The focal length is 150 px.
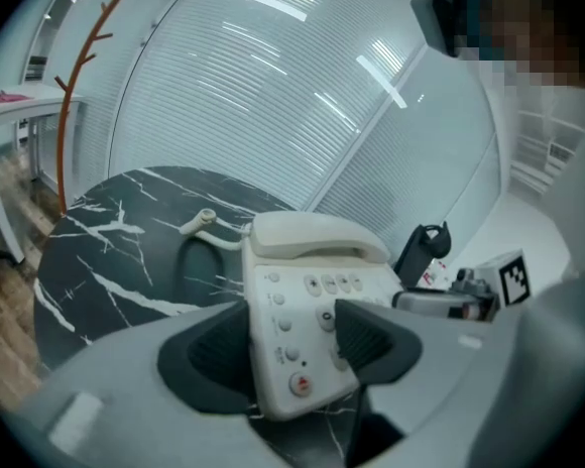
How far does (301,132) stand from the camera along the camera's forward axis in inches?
23.21

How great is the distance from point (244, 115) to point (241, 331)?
0.717 m

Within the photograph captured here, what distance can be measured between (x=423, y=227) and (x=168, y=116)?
1285mm

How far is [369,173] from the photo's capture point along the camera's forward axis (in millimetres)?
740

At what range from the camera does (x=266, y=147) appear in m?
0.601

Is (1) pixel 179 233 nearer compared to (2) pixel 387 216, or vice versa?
(1) pixel 179 233

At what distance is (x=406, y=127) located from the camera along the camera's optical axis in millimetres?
612

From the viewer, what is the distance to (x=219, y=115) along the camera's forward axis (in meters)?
0.489

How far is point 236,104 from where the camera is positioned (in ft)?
1.569

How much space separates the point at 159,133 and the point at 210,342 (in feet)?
2.781

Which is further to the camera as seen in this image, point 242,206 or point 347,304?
point 242,206

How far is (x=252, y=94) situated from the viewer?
0.468 metres

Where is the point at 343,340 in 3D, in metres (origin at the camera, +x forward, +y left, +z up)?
(0.083, -0.033, -0.067)

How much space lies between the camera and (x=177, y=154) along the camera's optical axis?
0.531 meters

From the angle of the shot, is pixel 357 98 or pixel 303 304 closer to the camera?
pixel 303 304

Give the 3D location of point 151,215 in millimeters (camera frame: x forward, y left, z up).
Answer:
(215, 258, 33)

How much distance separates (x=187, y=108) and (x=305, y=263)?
0.774 meters

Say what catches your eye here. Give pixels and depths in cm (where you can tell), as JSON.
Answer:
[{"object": "cord", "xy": [199, 222]}, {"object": "telephone", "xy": [301, 315], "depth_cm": 9.5}]
